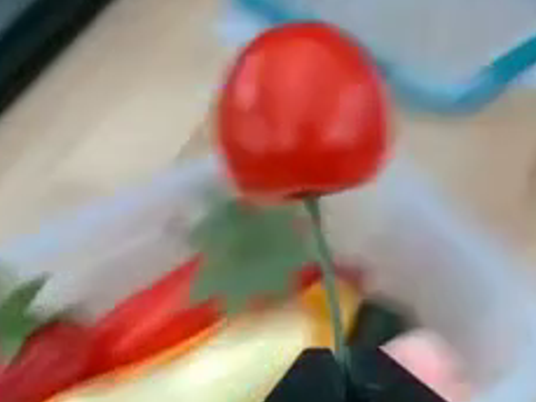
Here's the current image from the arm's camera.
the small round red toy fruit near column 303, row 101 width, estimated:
2.2 cm
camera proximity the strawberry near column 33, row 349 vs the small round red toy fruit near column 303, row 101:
The small round red toy fruit
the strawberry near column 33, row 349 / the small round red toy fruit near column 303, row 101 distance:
13.0 cm
